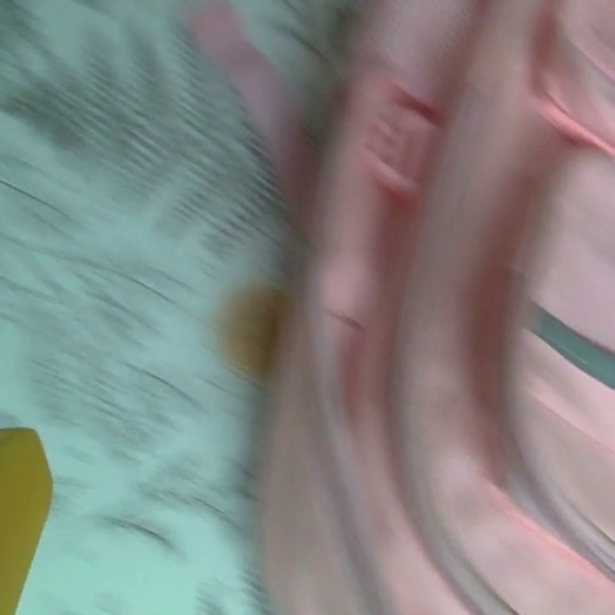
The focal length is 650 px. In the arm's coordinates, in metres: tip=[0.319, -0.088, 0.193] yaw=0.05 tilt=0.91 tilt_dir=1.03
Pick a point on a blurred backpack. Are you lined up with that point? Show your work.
Blurred backpack: at (551, 316)
Going straight down, the gripper lands at: (84, 418)
Gap right in the image ≈ 0.121 m
Gap up in the image ≈ 0.032 m
Image right, in the arm's axes = (cos(yaw), sin(yaw)) = (cos(0.05), sin(0.05)) = (0.999, 0.050)
Image up, in the arm's axes = (-sin(yaw), cos(yaw)) = (-0.050, 0.999)
Move = gap right × image right + gap up × image up = 0.121 × (0.999, 0.050) + 0.032 × (-0.050, 0.999) = (0.119, 0.038) m
Target = tip + move = (0.319, -0.088) + (0.119, 0.038) = (0.438, -0.050) m
Length of the move = √(0.119² + 0.038²) = 0.125 m
Lined up (within 0.02 m)? 0.125 ≥ 0.02, so no
